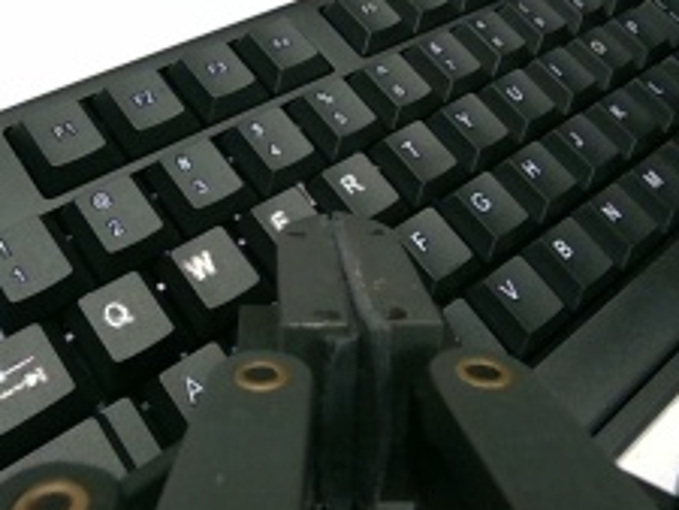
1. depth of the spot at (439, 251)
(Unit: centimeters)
The spot at (439, 251) sits 13.9 centimeters from the camera.
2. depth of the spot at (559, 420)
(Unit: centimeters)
The spot at (559, 420) sits 6.5 centimeters from the camera.
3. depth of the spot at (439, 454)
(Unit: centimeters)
The spot at (439, 454) sits 7.1 centimeters from the camera.
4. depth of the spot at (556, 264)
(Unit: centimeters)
The spot at (556, 264) sits 14.8 centimeters from the camera.
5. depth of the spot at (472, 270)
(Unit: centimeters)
The spot at (472, 270) sits 14.3 centimeters from the camera.
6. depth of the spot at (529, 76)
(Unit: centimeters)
The spot at (529, 76) sits 17.8 centimeters from the camera.
